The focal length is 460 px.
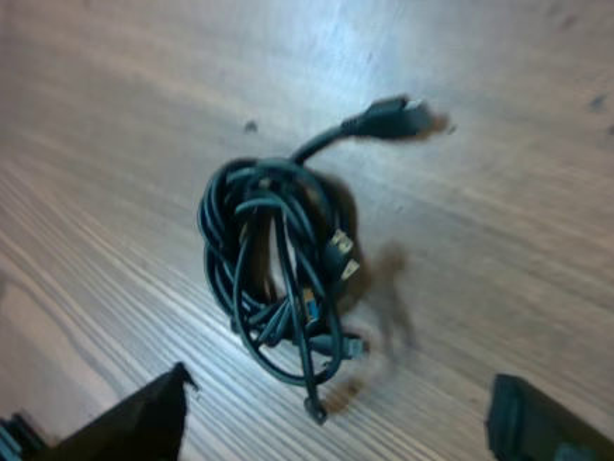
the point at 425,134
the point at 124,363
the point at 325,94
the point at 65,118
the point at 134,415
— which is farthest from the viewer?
the point at 65,118

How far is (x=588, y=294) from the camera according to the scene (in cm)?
20.1

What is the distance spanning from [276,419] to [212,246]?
12.1cm

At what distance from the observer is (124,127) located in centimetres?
37.4

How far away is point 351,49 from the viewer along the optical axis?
0.862 ft

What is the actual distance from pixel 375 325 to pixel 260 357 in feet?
0.240

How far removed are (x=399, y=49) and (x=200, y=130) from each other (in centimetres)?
15.3

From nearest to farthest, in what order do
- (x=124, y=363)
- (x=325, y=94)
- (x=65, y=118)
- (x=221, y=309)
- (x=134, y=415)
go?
(x=134, y=415) < (x=325, y=94) < (x=221, y=309) < (x=124, y=363) < (x=65, y=118)

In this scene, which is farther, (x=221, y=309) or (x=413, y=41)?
(x=221, y=309)

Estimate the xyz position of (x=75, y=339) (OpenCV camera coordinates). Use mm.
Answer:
(-206, 97, 422)

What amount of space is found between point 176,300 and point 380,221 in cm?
17.6

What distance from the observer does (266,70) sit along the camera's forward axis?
11.65 inches

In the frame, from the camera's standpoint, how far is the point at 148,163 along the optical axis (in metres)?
0.360

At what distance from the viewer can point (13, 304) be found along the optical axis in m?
0.477

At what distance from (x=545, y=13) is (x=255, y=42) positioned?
0.575 feet

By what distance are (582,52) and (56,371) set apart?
0.481 m

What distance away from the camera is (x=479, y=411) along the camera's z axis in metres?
0.230

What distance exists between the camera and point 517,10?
0.213 m

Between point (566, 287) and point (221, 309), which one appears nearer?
point (566, 287)

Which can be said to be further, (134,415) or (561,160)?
(561,160)

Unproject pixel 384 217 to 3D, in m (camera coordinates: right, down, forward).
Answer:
(0.044, -0.008, 0.255)

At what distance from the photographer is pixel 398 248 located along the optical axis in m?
0.251

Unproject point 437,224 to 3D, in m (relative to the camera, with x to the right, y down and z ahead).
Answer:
(0.070, -0.003, 0.239)
